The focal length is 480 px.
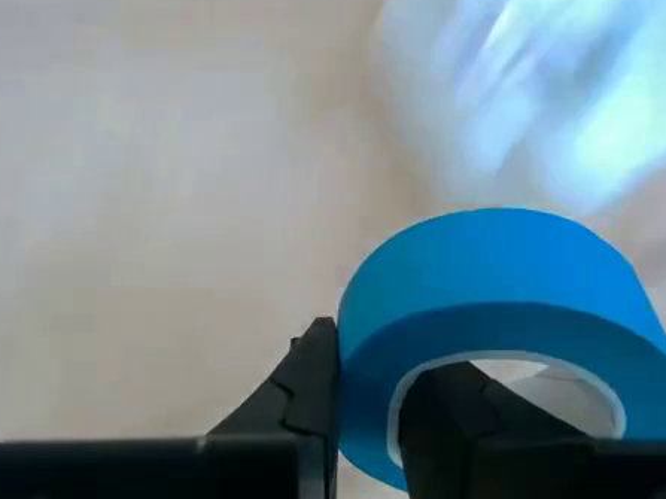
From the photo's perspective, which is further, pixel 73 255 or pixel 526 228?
pixel 73 255

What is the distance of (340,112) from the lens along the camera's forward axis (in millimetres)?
216

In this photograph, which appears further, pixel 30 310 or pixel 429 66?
pixel 429 66

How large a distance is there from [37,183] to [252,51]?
98 millimetres

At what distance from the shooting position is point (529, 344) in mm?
76

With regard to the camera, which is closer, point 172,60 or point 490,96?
point 172,60

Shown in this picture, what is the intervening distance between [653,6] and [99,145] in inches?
12.89

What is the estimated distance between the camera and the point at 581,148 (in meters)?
0.28

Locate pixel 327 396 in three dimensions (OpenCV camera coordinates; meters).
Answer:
(-0.001, 0.022, 0.070)

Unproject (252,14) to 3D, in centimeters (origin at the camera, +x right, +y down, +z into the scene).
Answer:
(-3.4, -9.8, 19.9)

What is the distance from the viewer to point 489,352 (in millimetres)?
77

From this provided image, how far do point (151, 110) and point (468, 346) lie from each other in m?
0.15

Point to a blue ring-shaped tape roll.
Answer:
(513, 343)

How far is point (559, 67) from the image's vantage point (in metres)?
0.27

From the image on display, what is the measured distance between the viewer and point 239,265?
7.70 inches

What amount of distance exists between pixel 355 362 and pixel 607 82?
0.29m

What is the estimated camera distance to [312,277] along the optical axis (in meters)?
0.21

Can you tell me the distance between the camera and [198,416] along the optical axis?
0.19m
